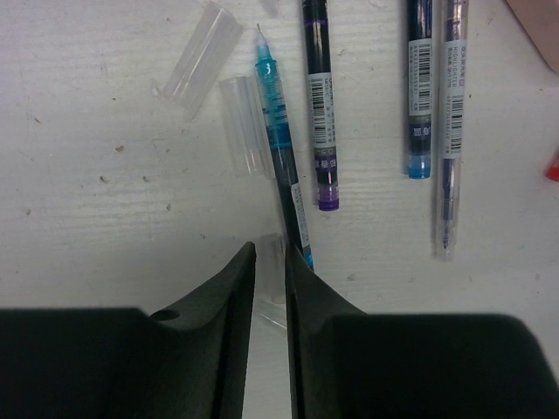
Q1. Which object lies further away from the lens, the point at (155, 267) or the point at (223, 65)?
A1. For the point at (155, 267) versus the point at (223, 65), the deeper object is the point at (155, 267).

Q2. Does the camera see the point at (258, 17) at a greater distance than the point at (460, 173)?
A2. nope

Q3. please estimate depth for the point at (350, 127)
A3. From where the picture was taken, the point at (350, 127) is about 15.0 cm away.

Q4. What's the camera depth reading for the point at (124, 233)?
A4. Looking through the camera, the point at (124, 233) is about 15.3 cm away.

Q5. Say whether the point at (452, 188) is located less than 10 cm from the camera that shot this.
A5. nope

